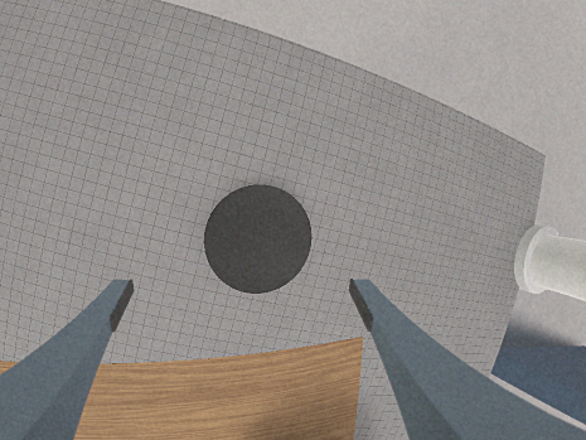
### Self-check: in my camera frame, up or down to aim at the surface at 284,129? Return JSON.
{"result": "up"}

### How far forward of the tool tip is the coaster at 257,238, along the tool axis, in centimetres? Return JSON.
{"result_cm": 19.6}

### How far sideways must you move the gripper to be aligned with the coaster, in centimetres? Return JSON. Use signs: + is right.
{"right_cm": 1.4}

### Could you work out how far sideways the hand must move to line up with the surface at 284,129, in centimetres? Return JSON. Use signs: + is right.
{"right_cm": 3.8}

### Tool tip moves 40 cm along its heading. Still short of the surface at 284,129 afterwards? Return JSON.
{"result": false}

